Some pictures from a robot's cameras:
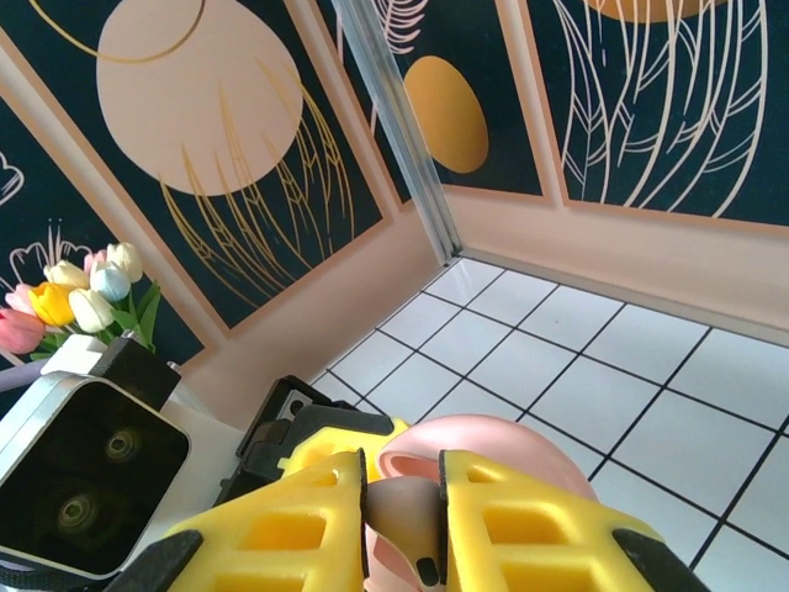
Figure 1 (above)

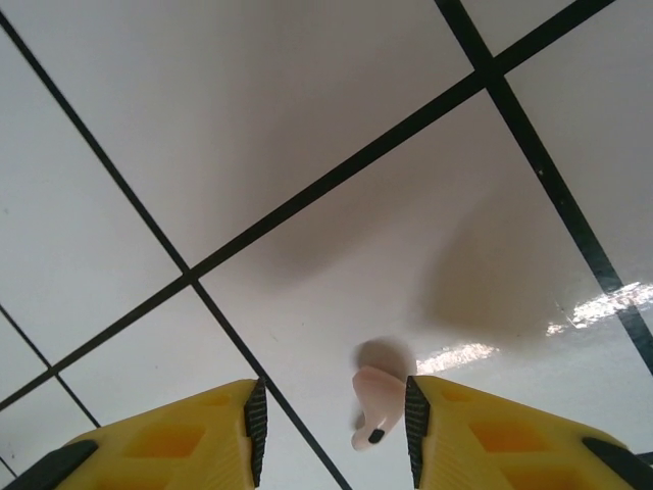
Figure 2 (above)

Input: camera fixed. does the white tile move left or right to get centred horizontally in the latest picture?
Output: right
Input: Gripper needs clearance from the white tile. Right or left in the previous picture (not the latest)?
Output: left
